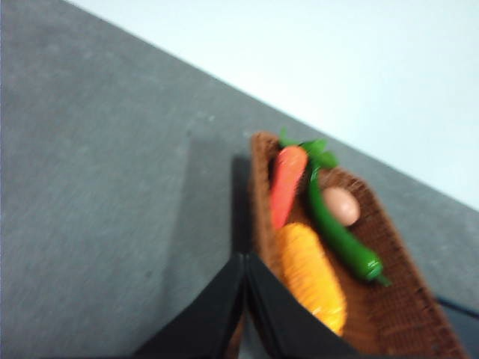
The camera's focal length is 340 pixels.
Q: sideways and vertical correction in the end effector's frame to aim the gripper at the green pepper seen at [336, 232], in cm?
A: It's 10.7 centimeters right and 12.8 centimeters down.
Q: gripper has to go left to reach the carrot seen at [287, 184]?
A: no
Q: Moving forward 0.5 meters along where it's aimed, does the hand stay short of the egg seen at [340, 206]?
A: no
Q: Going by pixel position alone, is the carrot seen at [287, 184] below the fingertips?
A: No.
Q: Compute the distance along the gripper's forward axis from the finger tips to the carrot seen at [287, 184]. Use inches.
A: 10.0 inches along the approach axis.
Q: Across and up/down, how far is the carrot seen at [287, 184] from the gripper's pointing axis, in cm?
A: You'd move 4.7 centimeters right and 6.9 centimeters down.
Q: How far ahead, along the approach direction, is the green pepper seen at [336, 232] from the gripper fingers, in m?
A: 0.251 meters or so.
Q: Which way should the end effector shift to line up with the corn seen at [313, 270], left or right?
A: Right, judging by the image.
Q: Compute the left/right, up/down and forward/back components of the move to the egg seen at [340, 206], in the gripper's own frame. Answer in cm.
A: Move 12.3 centimeters right, 11.4 centimeters down and 29.5 centimeters forward.
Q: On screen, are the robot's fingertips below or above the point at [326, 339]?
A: In the photo, the robot's fingertips are above the point at [326, 339].
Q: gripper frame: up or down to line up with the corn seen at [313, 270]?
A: The gripper should go down.
